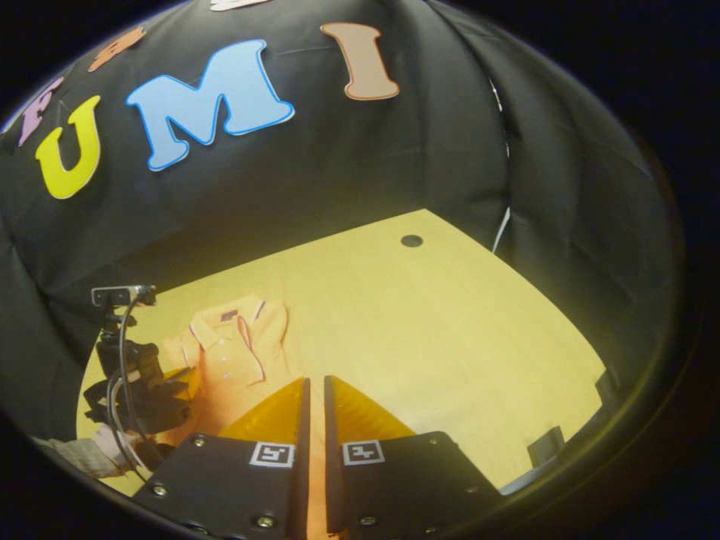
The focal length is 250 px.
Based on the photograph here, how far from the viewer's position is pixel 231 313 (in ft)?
1.512

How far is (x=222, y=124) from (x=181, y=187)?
7.99 inches

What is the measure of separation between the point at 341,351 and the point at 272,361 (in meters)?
0.116

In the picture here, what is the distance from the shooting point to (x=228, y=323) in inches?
17.21

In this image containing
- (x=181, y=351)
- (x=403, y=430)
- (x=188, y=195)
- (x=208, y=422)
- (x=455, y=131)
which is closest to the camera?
(x=403, y=430)

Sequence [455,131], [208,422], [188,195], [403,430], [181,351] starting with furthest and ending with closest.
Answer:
[455,131]
[188,195]
[181,351]
[208,422]
[403,430]

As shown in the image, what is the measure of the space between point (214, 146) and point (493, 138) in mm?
760

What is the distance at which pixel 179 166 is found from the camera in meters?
0.392

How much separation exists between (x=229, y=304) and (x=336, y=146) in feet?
1.643

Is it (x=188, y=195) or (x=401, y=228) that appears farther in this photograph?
(x=401, y=228)

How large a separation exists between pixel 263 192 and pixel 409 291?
0.425 metres

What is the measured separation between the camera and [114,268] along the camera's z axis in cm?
46.4

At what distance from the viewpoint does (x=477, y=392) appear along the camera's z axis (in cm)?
26.5

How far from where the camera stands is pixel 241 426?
0.074m

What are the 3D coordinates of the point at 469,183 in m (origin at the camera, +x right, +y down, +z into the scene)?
(0.332, -0.284, 0.618)

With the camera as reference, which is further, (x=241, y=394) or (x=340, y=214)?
(x=340, y=214)

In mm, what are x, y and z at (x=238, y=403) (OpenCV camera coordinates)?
(-174, 233, 280)

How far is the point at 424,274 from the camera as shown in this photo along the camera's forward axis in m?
0.490

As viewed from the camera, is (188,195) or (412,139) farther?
(412,139)

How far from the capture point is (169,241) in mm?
501

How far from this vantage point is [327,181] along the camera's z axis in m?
0.570

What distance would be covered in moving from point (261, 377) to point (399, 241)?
47.3cm

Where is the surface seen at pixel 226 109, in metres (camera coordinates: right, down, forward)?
(-0.265, -0.408, 0.350)
